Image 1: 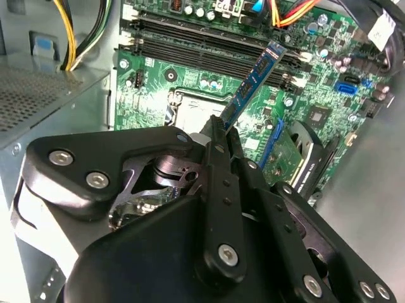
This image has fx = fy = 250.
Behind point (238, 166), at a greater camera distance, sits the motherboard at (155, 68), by 102 millimetres.
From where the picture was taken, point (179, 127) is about 251 millimetres away.
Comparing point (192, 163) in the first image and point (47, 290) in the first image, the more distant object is point (47, 290) in the first image.
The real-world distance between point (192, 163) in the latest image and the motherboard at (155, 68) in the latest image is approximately 140 millimetres.
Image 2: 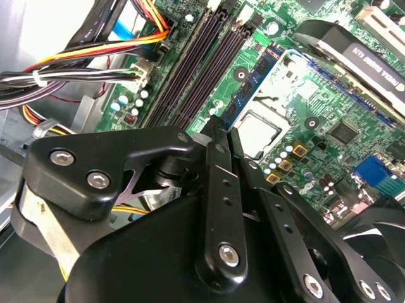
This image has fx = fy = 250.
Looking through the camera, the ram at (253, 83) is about 193 millimetres away.
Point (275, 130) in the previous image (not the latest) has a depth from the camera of 244 millimetres.
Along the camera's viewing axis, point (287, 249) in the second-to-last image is 76 millimetres out.
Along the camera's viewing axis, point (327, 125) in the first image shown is 250 millimetres out.
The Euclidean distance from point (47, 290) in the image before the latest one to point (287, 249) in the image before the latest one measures 205 millimetres.
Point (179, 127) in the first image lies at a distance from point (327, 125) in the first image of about 148 millimetres.
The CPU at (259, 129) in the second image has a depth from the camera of 214 millimetres.
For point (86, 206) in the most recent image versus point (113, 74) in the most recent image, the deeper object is point (113, 74) in the most recent image.
